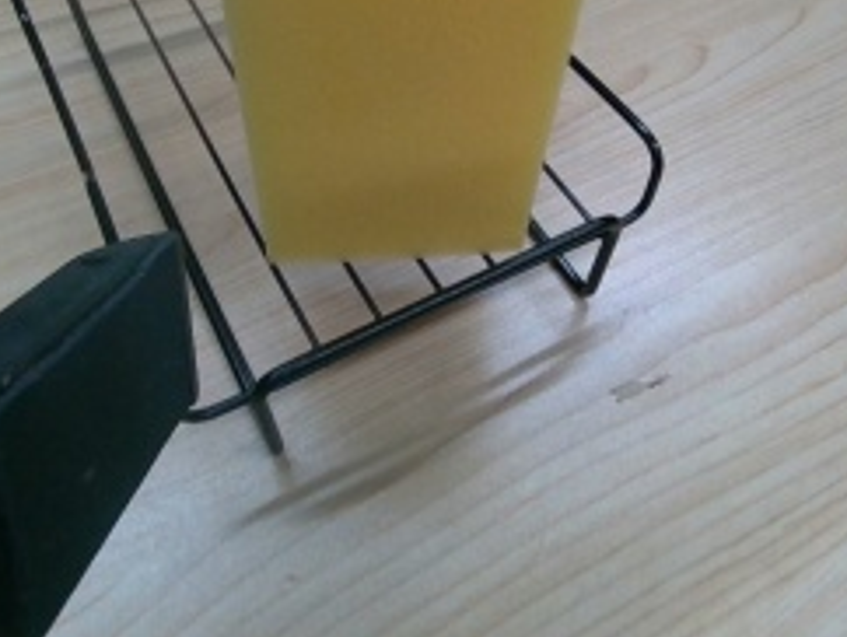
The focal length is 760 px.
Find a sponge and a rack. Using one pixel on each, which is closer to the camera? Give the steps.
Sponge: pixel (404, 26), depth ≈ 14.8 cm
Rack: pixel (621, 176), depth ≈ 28.2 cm
Depths: 14.8 < 28.2
Answer: sponge
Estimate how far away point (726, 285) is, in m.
0.26
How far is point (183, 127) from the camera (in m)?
0.28
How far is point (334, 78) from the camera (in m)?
0.16
